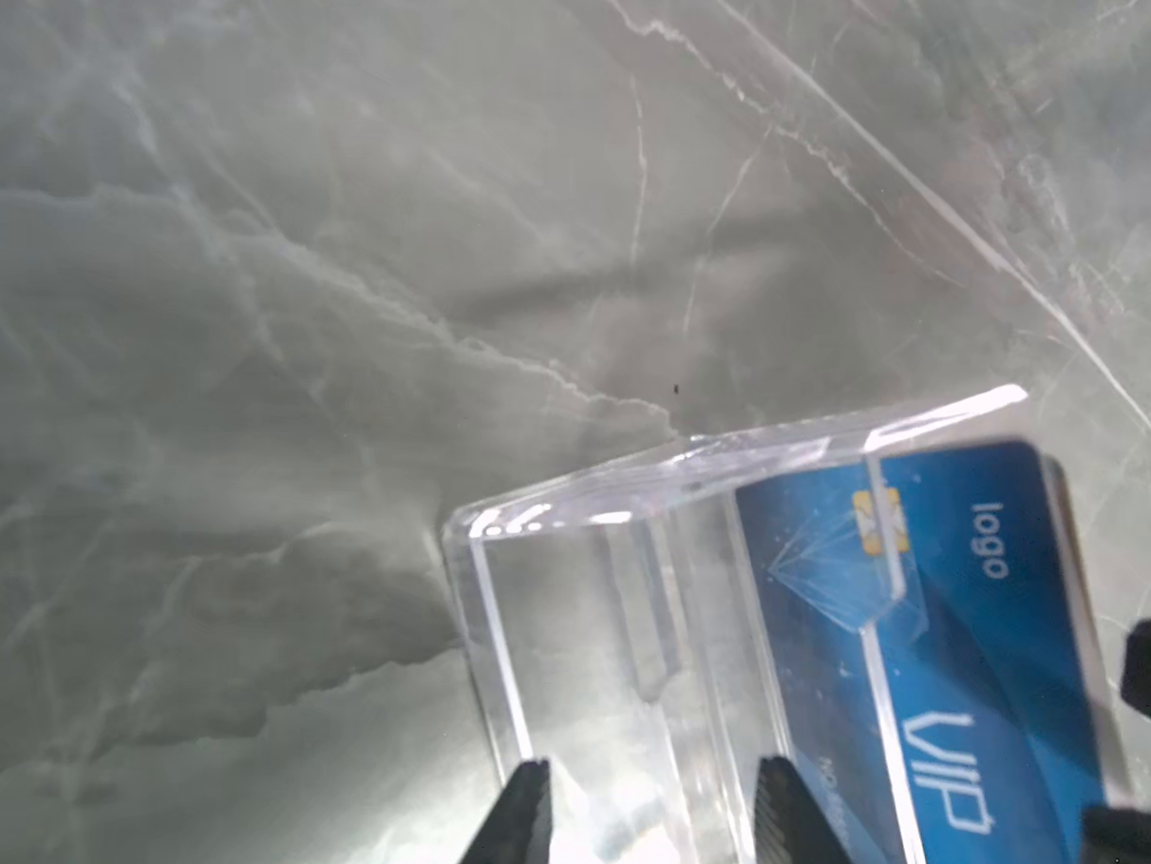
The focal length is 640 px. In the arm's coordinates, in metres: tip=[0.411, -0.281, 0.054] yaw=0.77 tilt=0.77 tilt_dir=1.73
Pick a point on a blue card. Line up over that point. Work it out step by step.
Blue card: pixel (967, 645)
Where the gripper would land: (551, 719)
Error right in the picture ≈ 0.046 m
Error up in the picture ≈ 0.019 m
Picture right, in the arm's axes = (cos(yaw), sin(yaw)) = (cos(0.77), sin(0.77)) = (0.718, 0.696)
Picture up, in the arm's axes = (-sin(yaw), cos(yaw)) = (-0.696, 0.718)
Move = error right × picture right + error up × picture up = 0.046 × (0.718, 0.696) + 0.019 × (-0.696, 0.718) = (0.020, 0.046) m
Goal = tip + move = (0.411, -0.281) + (0.020, 0.046) = (0.431, -0.235) m
Distance to move = √(0.020² + 0.046²) = 0.050 m
Lined up before moving (within 0.02 m)? 0.050 ≥ 0.02, so no
